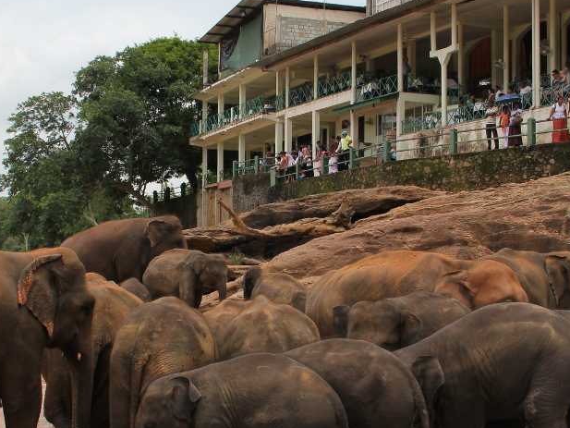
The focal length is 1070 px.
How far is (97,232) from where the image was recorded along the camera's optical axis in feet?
56.8

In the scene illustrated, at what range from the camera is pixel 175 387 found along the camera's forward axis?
6809 mm

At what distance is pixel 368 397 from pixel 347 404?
15 cm

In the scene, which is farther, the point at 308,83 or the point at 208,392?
the point at 308,83

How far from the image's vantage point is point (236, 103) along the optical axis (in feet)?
173

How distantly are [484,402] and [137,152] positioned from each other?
43.6 meters

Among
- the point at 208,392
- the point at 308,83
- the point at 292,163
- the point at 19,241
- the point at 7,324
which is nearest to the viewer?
the point at 208,392

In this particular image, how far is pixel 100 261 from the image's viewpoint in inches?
673

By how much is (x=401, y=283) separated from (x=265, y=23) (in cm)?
3846

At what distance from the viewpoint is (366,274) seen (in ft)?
39.5

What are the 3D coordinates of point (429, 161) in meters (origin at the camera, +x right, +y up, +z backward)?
(3.47, 1.26, -25.90)

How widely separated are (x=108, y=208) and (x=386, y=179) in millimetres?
24963

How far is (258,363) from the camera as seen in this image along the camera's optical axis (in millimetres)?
6942

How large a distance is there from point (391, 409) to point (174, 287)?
24.5 ft

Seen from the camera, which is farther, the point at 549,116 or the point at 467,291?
the point at 549,116

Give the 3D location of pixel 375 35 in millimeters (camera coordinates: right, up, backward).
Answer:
(3151, 6198, -37680)

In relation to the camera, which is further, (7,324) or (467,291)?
(467,291)

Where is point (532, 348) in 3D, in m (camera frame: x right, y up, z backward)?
(1.76, -0.96, -7.59)

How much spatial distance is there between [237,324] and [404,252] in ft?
10.4

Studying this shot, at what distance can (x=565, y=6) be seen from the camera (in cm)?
3223

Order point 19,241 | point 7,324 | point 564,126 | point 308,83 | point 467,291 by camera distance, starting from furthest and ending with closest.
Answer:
point 19,241 > point 308,83 > point 564,126 > point 467,291 > point 7,324

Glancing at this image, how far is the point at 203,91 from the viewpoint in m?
50.3

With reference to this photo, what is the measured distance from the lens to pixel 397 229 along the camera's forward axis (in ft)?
54.7
